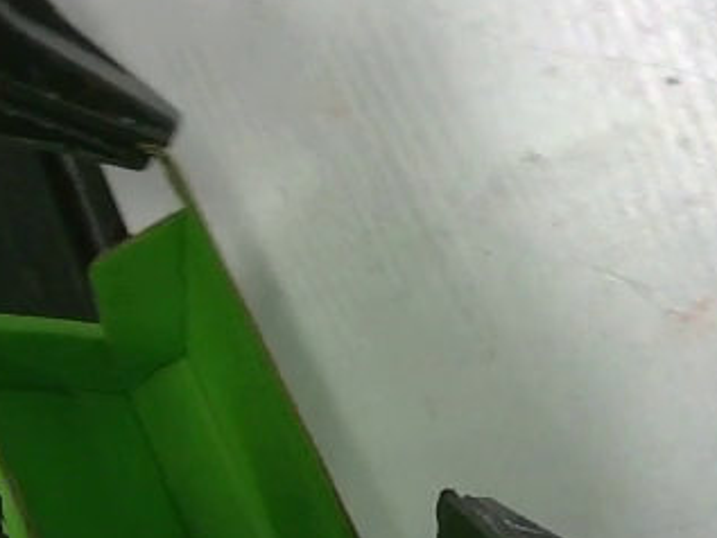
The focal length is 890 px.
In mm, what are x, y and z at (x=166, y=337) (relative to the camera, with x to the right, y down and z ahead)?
(-50, 18, 227)

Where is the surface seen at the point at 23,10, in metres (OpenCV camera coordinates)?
(-0.060, -0.047, 0.158)

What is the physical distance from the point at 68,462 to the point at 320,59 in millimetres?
122

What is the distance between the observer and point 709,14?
22.0cm

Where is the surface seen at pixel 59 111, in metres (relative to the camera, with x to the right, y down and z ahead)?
(-0.050, -0.026, 0.146)

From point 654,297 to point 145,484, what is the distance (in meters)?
0.14

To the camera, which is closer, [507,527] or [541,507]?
[507,527]

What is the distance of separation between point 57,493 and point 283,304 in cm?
7.8

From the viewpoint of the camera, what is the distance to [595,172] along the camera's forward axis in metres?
0.23

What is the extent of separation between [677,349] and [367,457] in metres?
0.08

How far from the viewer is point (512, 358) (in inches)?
9.08

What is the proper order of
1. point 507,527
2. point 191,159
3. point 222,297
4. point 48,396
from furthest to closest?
point 191,159 > point 48,396 > point 222,297 > point 507,527

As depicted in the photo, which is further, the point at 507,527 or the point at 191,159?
the point at 191,159

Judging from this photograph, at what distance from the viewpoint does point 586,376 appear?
0.23 m

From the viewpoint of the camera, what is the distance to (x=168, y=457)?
0.24 meters

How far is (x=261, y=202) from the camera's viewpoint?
0.24 m

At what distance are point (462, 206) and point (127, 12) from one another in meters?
0.11

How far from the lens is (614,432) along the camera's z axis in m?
0.23

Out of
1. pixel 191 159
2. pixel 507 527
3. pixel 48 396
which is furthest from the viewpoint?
pixel 191 159

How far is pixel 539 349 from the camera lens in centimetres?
22.9

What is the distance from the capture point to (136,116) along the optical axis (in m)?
0.16

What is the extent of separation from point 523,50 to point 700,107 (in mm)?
42

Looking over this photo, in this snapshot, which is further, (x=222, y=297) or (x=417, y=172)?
(x=417, y=172)
